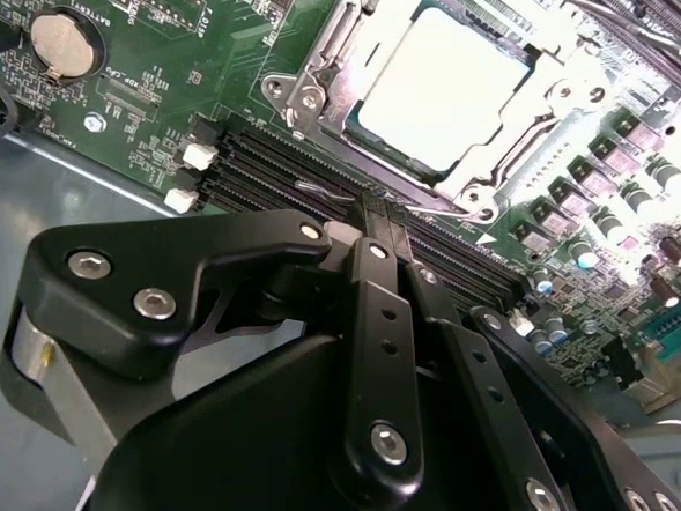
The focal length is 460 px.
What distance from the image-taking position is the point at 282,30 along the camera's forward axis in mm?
147

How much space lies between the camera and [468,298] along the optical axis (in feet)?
0.67

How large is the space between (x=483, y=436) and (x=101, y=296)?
0.207 feet

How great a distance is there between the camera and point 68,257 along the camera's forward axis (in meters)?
0.07

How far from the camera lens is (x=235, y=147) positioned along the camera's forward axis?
6.50 inches

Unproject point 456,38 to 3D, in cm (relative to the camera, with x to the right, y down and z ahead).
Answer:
(3.5, -6.6, 13.8)

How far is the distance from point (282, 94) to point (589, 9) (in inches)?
3.91

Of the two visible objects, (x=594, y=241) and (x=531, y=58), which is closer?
(x=531, y=58)

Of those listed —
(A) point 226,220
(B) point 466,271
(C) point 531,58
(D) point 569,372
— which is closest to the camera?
(A) point 226,220

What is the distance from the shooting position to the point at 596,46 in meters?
0.14

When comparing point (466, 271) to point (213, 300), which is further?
point (466, 271)

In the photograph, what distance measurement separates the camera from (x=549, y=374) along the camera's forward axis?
0.346ft

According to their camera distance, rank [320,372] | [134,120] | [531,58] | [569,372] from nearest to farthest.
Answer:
[320,372] < [531,58] < [134,120] < [569,372]

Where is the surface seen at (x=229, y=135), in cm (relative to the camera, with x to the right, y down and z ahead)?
(-3.7, -4.0, 15.4)

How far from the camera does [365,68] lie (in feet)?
0.48

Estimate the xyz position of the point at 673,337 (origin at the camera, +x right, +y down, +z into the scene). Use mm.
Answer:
(150, 37, 205)

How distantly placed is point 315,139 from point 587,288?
137mm

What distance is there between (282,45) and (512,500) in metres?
0.14

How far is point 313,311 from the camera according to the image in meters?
0.11

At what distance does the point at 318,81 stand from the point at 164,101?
0.186 feet

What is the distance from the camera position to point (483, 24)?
13.9cm

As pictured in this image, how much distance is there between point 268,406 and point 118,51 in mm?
140

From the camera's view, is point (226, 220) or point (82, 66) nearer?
point (226, 220)
